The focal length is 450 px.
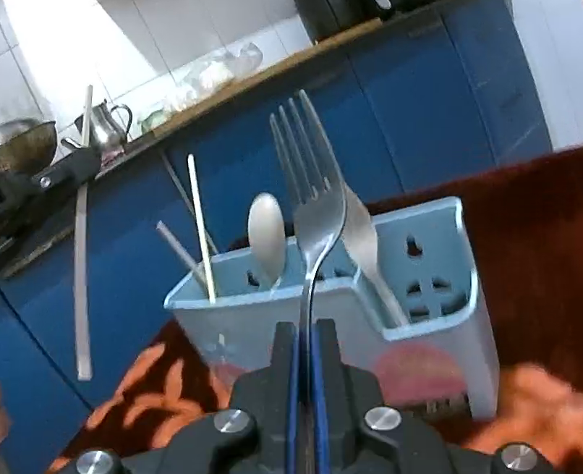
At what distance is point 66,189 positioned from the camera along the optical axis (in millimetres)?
211

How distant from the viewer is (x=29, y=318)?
0.671 metres

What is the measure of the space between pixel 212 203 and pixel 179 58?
65.4 centimetres

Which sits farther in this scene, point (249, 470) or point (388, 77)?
point (388, 77)

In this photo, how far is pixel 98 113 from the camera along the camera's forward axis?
104.9cm

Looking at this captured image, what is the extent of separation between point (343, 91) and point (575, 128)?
959mm

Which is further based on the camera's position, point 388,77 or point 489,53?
point 489,53

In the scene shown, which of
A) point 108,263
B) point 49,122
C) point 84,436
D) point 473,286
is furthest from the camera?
point 49,122

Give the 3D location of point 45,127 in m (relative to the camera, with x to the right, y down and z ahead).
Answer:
(-0.521, -0.225, 0.814)

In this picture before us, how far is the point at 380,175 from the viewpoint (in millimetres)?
1011

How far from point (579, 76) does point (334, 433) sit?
154.8 centimetres

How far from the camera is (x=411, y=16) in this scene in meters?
0.988

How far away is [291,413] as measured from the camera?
86 mm

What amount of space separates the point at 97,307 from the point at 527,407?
70.5 cm

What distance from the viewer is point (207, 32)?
1.257m

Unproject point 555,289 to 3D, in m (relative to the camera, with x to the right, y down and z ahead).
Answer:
(0.183, 0.038, 0.268)

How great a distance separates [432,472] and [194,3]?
1.426m

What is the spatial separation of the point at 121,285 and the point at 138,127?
589 mm

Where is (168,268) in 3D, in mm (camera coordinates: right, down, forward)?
(-225, 59, 790)

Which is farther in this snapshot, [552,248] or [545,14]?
[545,14]

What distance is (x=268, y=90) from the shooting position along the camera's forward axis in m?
0.843

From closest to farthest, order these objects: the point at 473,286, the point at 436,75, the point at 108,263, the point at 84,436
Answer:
the point at 473,286, the point at 84,436, the point at 108,263, the point at 436,75

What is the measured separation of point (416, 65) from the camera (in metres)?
1.031
